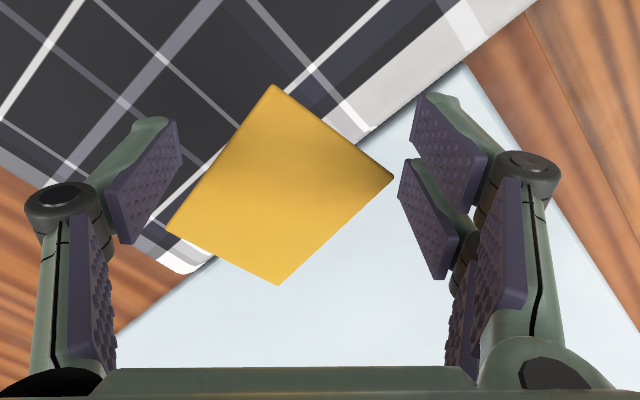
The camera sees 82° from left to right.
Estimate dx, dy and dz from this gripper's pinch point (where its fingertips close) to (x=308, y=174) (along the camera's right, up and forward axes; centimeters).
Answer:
(0.4, -0.4, 1.4)

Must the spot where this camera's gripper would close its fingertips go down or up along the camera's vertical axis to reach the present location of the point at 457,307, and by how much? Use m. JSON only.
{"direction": "down", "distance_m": 0.041}

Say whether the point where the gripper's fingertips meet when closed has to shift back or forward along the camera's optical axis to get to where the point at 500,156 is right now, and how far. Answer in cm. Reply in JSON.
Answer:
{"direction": "back", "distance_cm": 3.9}

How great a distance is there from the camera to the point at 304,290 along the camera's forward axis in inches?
13.54

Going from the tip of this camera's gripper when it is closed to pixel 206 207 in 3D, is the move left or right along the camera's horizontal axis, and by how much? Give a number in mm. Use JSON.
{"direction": "left", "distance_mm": 38}

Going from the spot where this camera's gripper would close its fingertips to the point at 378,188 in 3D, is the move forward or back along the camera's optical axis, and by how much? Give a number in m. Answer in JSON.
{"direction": "forward", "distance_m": 0.020}

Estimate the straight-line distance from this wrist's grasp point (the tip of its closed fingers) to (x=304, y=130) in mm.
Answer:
12

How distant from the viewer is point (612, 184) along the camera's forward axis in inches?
12.13

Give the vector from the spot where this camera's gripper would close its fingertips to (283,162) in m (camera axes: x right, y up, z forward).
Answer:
(-0.005, 0.001, 0.011)

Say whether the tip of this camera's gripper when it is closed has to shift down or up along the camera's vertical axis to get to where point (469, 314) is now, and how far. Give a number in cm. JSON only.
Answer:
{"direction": "down", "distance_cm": 4.0}

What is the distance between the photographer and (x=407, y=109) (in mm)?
249

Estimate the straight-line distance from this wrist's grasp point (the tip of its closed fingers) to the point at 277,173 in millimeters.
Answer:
16

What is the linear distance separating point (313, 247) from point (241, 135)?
2.40 inches

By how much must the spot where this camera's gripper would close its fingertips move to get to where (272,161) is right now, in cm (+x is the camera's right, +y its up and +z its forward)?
(-0.9, 0.1, 1.0)

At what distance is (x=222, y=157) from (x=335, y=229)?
56mm

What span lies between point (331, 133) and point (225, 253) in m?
0.074

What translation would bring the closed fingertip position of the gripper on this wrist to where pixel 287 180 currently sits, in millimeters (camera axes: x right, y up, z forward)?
(-4, -6, 16)

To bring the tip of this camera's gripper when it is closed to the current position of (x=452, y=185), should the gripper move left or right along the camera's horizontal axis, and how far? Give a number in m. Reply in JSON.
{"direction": "right", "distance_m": 0.046}

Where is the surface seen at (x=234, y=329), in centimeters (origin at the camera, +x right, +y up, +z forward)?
(-8.6, -13.0, 37.2)

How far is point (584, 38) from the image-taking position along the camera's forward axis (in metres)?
0.240
